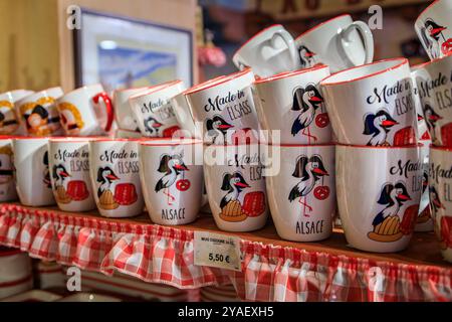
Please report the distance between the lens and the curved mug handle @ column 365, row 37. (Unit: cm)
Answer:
Maybe 87.1 cm.
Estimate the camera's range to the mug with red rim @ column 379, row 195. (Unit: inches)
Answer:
The mug with red rim @ column 379, row 195 sits about 29.9 in away.
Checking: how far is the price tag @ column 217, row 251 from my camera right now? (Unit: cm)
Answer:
The camera is 84.4 cm from the price tag @ column 217, row 251.
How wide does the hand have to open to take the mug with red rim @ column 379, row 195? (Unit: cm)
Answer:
About 8.4 cm across.
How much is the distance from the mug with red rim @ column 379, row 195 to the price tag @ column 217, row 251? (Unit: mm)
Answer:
It's about 194 mm.
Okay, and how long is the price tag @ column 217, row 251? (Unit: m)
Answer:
That's around 0.054 m.
